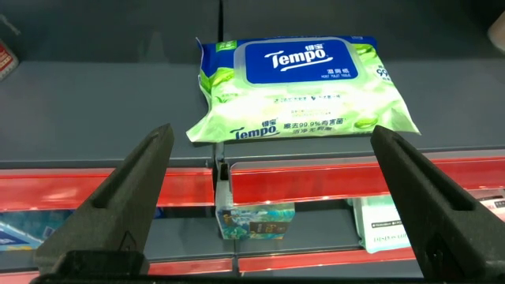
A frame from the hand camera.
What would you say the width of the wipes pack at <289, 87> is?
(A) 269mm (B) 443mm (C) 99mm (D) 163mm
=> (C) 99mm
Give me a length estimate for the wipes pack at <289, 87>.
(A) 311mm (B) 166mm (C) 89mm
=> (B) 166mm
